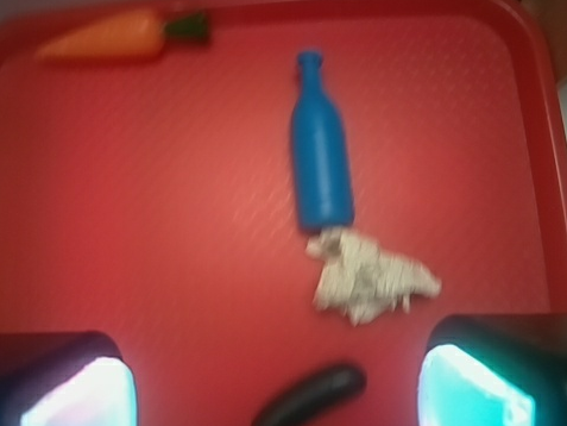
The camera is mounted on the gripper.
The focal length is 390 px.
[request] What's the distance from my viewpoint to pixel (150, 260) (cm)?
[reply] Pixel (150, 260) sits about 25.4 centimetres away.
[request] Point to the small bright-blue plastic bottle.
[reply] (320, 150)
[request] Estimate the distance between the camera and the crumpled white cloth. (in cm)
[reply] The camera is 23.4 centimetres from the crumpled white cloth.
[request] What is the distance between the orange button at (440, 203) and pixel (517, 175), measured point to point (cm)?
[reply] I'd need a view that shows the orange button, and this one doesn't.
[request] what is distance between pixel (371, 350) and pixel (275, 355)
(in cm)
[reply] approx 6.0 centimetres
